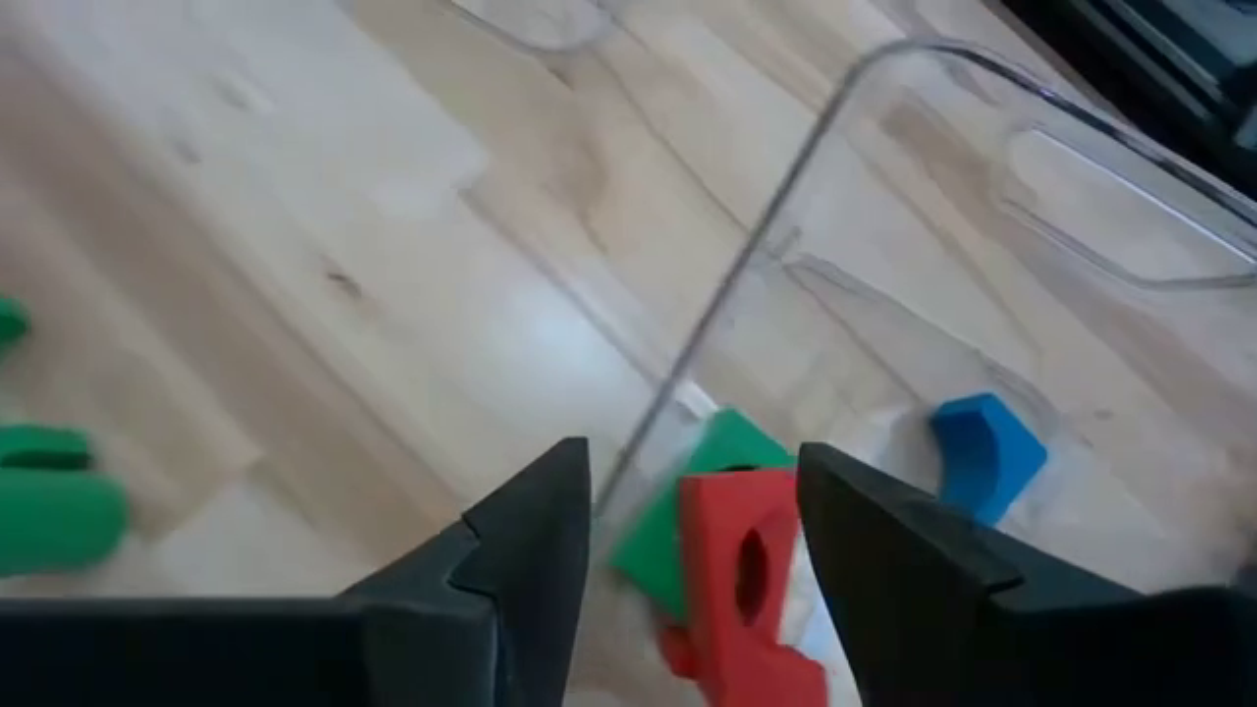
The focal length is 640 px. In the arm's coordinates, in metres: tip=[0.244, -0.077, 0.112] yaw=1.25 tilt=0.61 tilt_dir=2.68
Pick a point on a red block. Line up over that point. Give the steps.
Red block: at (739, 511)
Where the gripper would land: (638, 491)
Error right in the picture ≈ 0.022 m
Error up in the picture ≈ -0.007 m
Picture right, in the arm's axes = (cos(yaw), sin(yaw)) = (cos(1.25), sin(1.25)) = (0.315, 0.949)
Picture up, in the arm's axes = (-sin(yaw), cos(yaw)) = (-0.949, 0.315)
Move = error right · picture right + error up · picture up = 0.022 · (0.315, 0.949) + (-0.007) · (-0.949, 0.315) = (0.014, 0.019) m
Target = tip + move = (0.244, -0.077) + (0.014, 0.019) = (0.258, -0.058) m
Distance to move = √(0.014² + 0.019²) = 0.024 m
Lined up before moving (within 0.02 m)? 0.024 ≥ 0.02, so no
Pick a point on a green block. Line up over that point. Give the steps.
Green block: at (735, 444)
Where the gripper would land: (638, 491)
Error right in the picture ≈ 0.027 m
Error up in the picture ≈ 0.013 m
Picture right, in the arm's axes = (cos(yaw), sin(yaw)) = (cos(1.25), sin(1.25)) = (0.315, 0.949)
Picture up, in the arm's axes = (-sin(yaw), cos(yaw)) = (-0.949, 0.315)
Move = error right · picture right + error up · picture up = 0.027 · (0.315, 0.949) + 0.013 · (-0.949, 0.315) = (-0.004, 0.030) m
Target = tip + move = (0.244, -0.077) + (-0.004, 0.030) = (0.240, -0.047) m
Distance to move = √((-0.004)² + 0.030²) = 0.030 m
Lined up before moving (within 0.02 m)? 0.030 ≥ 0.02, so no
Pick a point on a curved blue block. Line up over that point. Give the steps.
Curved blue block: at (992, 450)
Where the gripper would land: (638, 491)
Error right in the picture ≈ 0.119 m
Error up in the picture ≈ 0.013 m
Picture right, in the arm's axes = (cos(yaw), sin(yaw)) = (cos(1.25), sin(1.25)) = (0.315, 0.949)
Picture up, in the arm's axes = (-sin(yaw), cos(yaw)) = (-0.949, 0.315)
Move = error right · picture right + error up · picture up = 0.119 · (0.315, 0.949) + 0.013 · (-0.949, 0.315) = (0.025, 0.117) m
Target = tip + move = (0.244, -0.077) + (0.025, 0.117) = (0.269, 0.040) m
Distance to move = √(0.025² + 0.117²) = 0.120 m
Lined up before moving (within 0.02 m)? 0.120 ≥ 0.02, so no
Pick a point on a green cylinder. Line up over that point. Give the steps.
Green cylinder: at (63, 509)
Where the gripper would land: (638, 491)
Error right in the picture ≈ -0.170 m
Error up in the picture ≈ -0.008 m
Picture right, in the arm's axes = (cos(yaw), sin(yaw)) = (cos(1.25), sin(1.25)) = (0.315, 0.949)
Picture up, in the arm's axes = (-sin(yaw), cos(yaw)) = (-0.949, 0.315)
Move = error right · picture right + error up · picture up = -0.170 · (0.315, 0.949) + (-0.008) · (-0.949, 0.315) = (-0.046, -0.164) m
Target = tip + move = (0.244, -0.077) + (-0.046, -0.164) = (0.198, -0.241) m
Distance to move = √((-0.046)² + (-0.164)²) = 0.170 m
Lined up before moving (within 0.02 m)? 0.170 ≥ 0.02, so no
